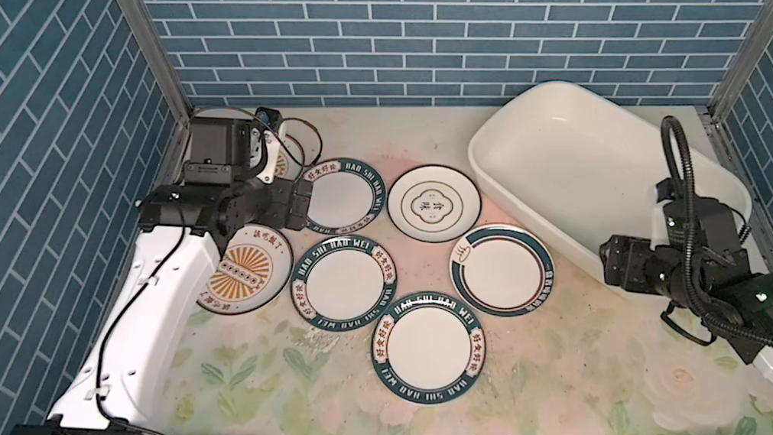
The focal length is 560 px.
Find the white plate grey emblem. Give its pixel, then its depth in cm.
(432, 202), 107.4 cm
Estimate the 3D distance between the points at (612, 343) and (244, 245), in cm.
65.0
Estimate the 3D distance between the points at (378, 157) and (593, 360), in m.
0.554
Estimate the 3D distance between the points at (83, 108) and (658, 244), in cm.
89.8
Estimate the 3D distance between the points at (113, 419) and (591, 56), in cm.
103.2
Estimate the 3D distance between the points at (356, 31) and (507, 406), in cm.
72.9
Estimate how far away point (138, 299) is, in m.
0.469
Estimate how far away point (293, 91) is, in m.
1.243
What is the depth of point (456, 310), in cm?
92.7
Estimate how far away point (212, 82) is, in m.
1.225
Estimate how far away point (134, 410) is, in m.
0.412
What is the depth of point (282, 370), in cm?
87.6
